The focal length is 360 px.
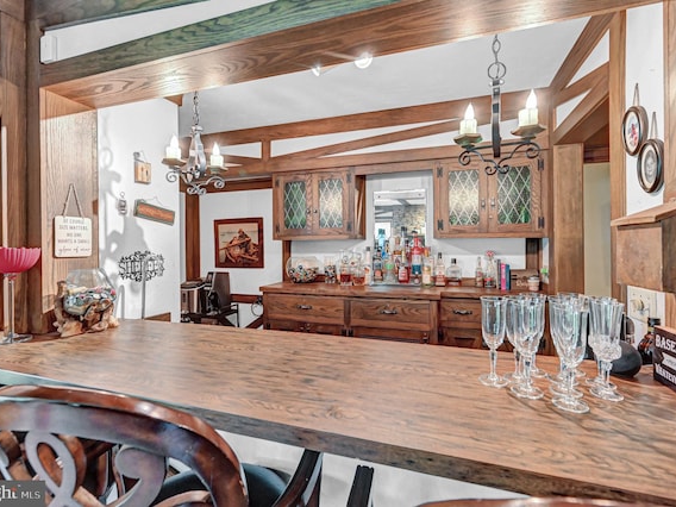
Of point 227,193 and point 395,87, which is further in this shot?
point 227,193

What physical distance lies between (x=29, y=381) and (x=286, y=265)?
2923mm

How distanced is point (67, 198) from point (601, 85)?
2.80m

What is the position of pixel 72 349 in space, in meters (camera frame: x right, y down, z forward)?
(-1.00, 0.36, 1.36)

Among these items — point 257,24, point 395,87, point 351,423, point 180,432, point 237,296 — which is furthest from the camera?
point 237,296

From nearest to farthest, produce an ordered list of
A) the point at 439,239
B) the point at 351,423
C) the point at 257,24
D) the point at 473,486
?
the point at 351,423 → the point at 473,486 → the point at 257,24 → the point at 439,239

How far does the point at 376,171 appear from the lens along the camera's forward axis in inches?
137

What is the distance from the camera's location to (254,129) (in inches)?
153

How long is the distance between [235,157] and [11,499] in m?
3.70

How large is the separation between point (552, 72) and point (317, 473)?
310 centimetres

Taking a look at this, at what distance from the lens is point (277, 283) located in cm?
378

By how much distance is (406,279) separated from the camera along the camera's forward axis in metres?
3.39

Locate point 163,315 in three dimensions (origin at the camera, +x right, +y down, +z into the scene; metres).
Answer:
(-1.23, 0.44, 2.54)

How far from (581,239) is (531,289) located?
0.62 meters

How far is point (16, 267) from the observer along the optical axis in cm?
147

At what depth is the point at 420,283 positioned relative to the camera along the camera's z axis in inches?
133

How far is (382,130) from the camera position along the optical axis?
11.3 ft

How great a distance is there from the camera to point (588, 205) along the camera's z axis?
3.22 meters

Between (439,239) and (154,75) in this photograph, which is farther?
(439,239)

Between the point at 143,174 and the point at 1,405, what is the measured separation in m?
2.07

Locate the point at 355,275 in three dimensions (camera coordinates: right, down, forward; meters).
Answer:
(0.18, 0.22, 3.56)

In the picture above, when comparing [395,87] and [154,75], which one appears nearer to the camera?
[154,75]

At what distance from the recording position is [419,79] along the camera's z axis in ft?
9.10
